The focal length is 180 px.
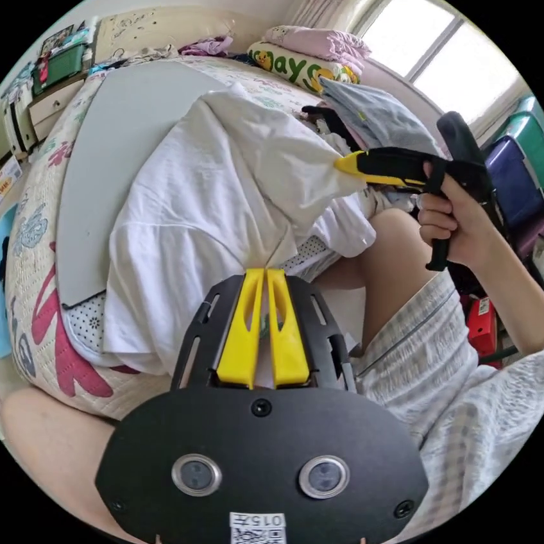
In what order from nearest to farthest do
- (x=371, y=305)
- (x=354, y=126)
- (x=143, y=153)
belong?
1. (x=143, y=153)
2. (x=371, y=305)
3. (x=354, y=126)

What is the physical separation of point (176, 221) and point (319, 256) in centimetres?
20.9

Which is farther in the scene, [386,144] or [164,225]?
[386,144]

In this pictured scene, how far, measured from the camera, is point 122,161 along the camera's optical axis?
184 millimetres

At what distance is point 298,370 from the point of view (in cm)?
6.4

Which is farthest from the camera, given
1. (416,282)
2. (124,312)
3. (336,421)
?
(416,282)

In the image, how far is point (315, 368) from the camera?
6.4 centimetres

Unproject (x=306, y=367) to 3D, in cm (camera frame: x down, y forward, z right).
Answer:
(3.8, 6.5, 1.4)

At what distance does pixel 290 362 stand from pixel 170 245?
0.541 feet

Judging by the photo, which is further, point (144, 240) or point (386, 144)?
point (386, 144)

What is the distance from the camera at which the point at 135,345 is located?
5.11 inches

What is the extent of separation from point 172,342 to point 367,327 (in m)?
0.34

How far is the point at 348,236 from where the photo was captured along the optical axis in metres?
0.29

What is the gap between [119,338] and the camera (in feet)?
0.40

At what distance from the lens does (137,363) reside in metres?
0.13

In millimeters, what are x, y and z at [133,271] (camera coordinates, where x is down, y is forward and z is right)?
(1, 146, -137)

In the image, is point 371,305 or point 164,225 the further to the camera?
point 371,305

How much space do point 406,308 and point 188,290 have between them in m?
0.34

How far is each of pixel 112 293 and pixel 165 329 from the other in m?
0.06

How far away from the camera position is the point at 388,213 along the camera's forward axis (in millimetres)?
368

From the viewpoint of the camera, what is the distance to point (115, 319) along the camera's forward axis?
0.13 metres

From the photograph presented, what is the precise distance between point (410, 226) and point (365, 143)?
28.8cm

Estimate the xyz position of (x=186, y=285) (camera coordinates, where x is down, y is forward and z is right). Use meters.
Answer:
(0.014, 0.166, -0.085)
